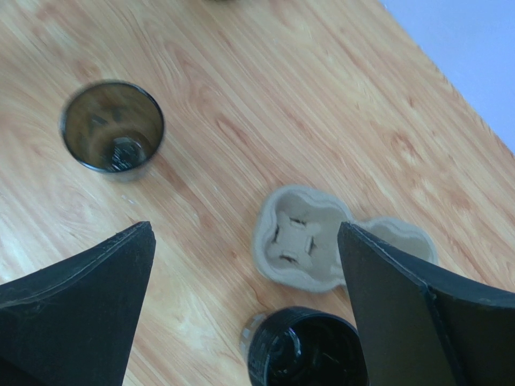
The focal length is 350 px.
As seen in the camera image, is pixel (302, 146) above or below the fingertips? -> In the camera image, pixel (302, 146) is above the fingertips.
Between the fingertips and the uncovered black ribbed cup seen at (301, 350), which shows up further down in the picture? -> The uncovered black ribbed cup seen at (301, 350) is further down in the picture.
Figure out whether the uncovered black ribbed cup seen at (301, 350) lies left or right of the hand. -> Compared with the jaws, the uncovered black ribbed cup seen at (301, 350) is off to the right.
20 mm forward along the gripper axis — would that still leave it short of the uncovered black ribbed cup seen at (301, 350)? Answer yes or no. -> no
